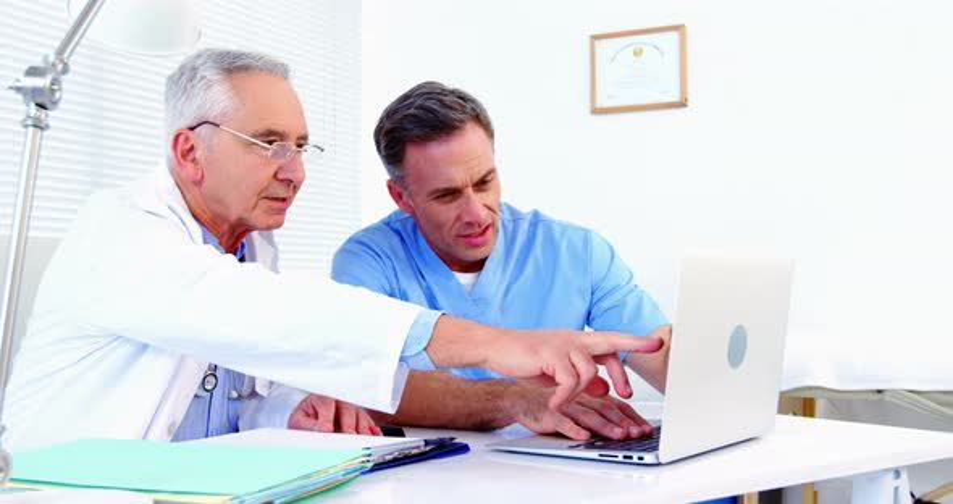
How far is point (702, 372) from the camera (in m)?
1.036
